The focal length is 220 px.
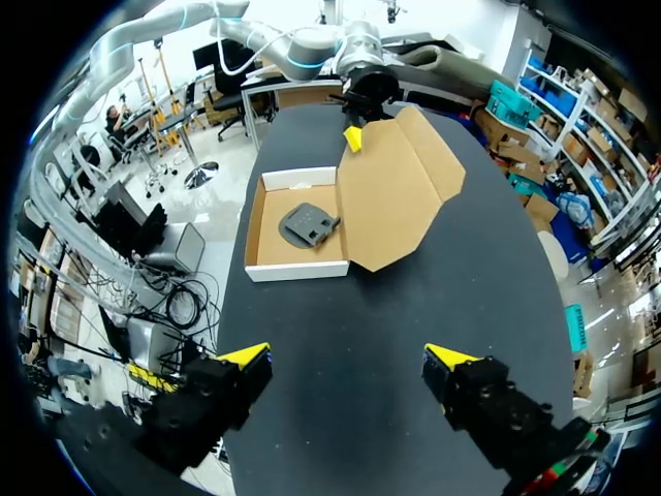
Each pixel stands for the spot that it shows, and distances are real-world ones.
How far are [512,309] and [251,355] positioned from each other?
1.357ft

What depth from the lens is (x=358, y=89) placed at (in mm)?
282

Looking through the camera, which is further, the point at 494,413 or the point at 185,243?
the point at 185,243

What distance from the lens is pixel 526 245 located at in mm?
375

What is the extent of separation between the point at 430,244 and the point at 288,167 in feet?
1.092

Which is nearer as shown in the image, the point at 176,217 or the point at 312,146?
the point at 312,146

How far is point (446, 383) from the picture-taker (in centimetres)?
7.3

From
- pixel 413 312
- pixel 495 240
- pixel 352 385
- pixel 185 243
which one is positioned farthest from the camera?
pixel 185 243

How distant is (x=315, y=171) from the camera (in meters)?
0.369

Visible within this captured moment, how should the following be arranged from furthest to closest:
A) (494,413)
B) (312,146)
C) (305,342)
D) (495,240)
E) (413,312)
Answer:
1. (312,146)
2. (495,240)
3. (413,312)
4. (305,342)
5. (494,413)

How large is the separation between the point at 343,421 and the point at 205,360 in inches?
9.03

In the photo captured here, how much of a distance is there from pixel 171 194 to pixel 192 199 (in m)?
0.362

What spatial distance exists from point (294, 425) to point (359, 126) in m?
0.475

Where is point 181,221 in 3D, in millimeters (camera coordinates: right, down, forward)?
(-1292, -340, 1332)

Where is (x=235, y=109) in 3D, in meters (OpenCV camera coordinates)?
(-1.359, -1.943, 1.933)

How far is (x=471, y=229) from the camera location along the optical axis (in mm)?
378

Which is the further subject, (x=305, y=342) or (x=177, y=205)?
(x=177, y=205)

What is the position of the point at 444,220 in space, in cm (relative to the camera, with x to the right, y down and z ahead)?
(19.3, -8.5, 38.3)

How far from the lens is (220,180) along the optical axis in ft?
5.032

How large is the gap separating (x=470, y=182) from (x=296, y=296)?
0.483 metres

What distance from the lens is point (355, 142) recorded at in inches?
12.69

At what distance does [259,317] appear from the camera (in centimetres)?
28.5

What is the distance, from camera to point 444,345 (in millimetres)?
276
